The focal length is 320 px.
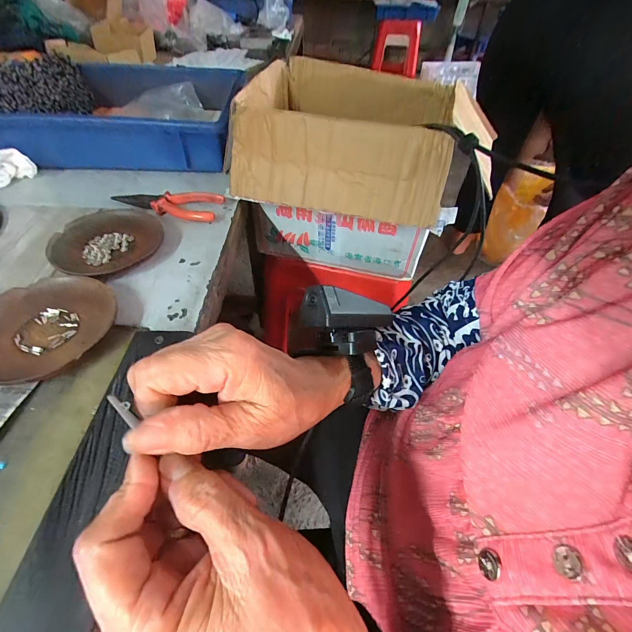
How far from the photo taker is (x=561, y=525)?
0.504 feet

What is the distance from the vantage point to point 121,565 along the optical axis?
0.373ft

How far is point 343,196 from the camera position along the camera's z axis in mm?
408

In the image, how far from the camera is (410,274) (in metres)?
0.54

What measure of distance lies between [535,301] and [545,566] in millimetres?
141

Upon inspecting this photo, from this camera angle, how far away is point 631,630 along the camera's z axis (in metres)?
0.12

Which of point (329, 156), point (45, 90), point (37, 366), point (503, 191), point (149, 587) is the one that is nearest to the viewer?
point (149, 587)

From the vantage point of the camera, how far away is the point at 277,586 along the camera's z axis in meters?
0.12

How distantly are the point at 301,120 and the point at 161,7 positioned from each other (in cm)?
99.4

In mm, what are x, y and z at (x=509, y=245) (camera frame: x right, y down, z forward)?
(800, -290, 1325)

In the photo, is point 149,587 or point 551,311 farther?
point 551,311

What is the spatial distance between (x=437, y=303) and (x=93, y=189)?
492 millimetres

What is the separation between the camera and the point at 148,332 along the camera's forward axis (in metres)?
0.28

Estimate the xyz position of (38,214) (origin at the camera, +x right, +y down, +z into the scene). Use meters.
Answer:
(-0.355, -0.130, 0.410)

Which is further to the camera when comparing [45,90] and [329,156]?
[45,90]

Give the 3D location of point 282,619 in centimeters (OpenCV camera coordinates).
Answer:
(-1.2, 11.0, 11.6)

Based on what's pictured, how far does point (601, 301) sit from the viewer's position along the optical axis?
166mm

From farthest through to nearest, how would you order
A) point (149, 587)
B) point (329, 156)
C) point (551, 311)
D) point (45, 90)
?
point (45, 90), point (329, 156), point (551, 311), point (149, 587)

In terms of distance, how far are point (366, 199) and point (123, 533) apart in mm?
390

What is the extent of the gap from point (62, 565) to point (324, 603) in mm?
158

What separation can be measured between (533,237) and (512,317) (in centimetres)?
7.2

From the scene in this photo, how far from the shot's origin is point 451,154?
374mm
